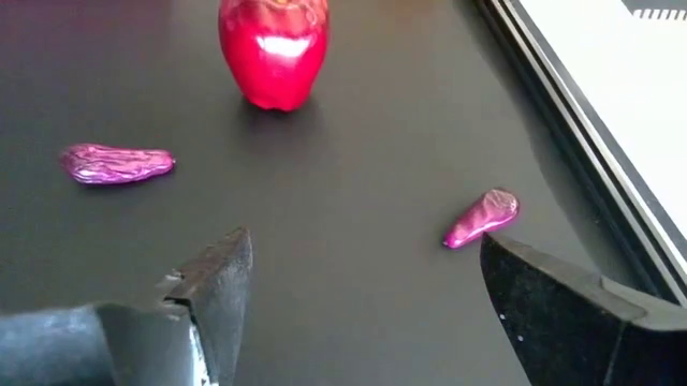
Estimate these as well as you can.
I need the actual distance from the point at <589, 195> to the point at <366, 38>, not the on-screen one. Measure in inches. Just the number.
9.1
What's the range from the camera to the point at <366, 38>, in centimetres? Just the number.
32.1
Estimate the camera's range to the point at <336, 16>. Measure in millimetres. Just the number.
329
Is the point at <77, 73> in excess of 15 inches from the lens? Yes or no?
No
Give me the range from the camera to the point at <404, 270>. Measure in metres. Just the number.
0.221
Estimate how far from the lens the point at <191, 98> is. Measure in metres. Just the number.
0.260
